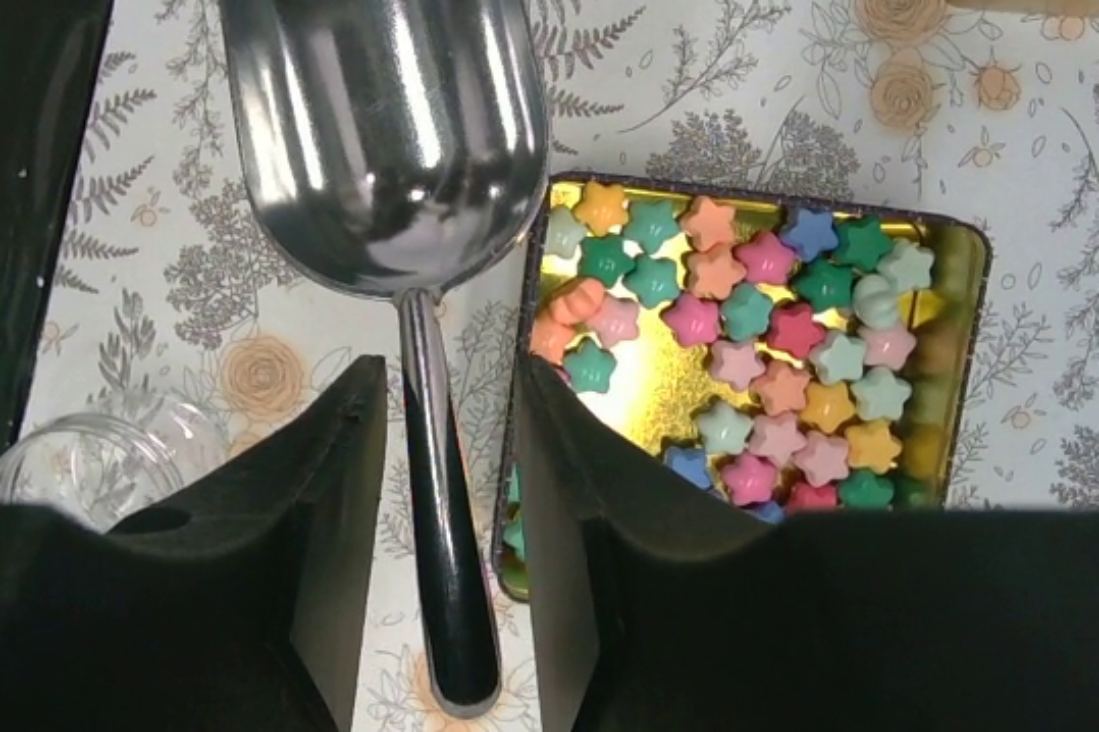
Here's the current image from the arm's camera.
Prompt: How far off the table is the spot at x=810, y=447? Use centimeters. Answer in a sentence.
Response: Relative to the table, the height of the spot at x=810, y=447 is 1.9 cm.

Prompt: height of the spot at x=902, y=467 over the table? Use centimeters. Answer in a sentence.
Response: Measured up from the table, the spot at x=902, y=467 is at 2.2 cm.

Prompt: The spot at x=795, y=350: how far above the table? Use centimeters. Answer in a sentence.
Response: Measured up from the table, the spot at x=795, y=350 is at 2.0 cm.

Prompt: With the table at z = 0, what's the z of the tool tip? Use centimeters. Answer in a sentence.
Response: The tool tip's height over the table is 21.2 cm.

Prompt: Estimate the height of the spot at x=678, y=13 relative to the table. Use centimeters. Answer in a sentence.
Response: Relative to the table, the height of the spot at x=678, y=13 is 0.0 cm.

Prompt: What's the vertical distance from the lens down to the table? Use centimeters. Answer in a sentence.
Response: The lens's height over the table is 35.9 cm.

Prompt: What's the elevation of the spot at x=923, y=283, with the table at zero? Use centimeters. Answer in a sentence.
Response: Measured up from the table, the spot at x=923, y=283 is at 2.0 cm.

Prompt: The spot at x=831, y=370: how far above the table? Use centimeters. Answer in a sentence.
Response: Measured up from the table, the spot at x=831, y=370 is at 2.1 cm.

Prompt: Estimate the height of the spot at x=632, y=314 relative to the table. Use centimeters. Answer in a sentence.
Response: Measured up from the table, the spot at x=632, y=314 is at 1.7 cm.

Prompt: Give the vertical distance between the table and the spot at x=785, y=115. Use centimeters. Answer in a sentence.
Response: Measured up from the table, the spot at x=785, y=115 is at 0.0 cm.

